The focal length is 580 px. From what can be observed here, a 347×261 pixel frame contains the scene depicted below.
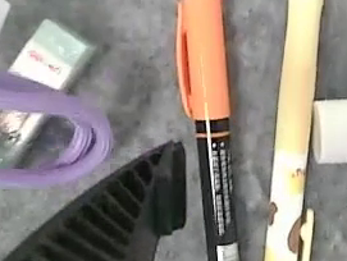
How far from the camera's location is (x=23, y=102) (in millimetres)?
148

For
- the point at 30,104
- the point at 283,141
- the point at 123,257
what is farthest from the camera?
the point at 283,141

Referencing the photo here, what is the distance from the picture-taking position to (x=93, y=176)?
0.200 m

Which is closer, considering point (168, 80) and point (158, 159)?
point (158, 159)

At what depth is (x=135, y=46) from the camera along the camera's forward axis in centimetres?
19.3

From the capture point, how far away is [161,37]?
0.192 metres

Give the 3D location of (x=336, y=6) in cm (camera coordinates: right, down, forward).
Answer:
(5.4, -4.1, 18.6)

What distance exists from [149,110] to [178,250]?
4.8 centimetres

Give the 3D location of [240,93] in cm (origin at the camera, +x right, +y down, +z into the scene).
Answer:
(2.2, -1.2, 19.2)

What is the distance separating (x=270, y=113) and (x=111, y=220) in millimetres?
97

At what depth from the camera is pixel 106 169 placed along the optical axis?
19.9 centimetres

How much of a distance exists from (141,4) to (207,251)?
0.085m

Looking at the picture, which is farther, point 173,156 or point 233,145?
point 233,145

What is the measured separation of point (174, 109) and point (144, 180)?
7.3 cm

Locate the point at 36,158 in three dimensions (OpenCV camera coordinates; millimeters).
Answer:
(-45, 9, 200)

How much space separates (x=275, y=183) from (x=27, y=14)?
99 millimetres

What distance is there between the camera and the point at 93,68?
0.641 feet

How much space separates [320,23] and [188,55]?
46 mm

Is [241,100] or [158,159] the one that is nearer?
[158,159]

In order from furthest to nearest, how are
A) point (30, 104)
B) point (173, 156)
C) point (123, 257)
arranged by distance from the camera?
point (30, 104) > point (173, 156) > point (123, 257)

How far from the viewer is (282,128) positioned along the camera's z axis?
0.184 m

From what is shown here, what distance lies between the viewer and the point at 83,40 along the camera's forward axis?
181 millimetres

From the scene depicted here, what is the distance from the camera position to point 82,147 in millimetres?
183
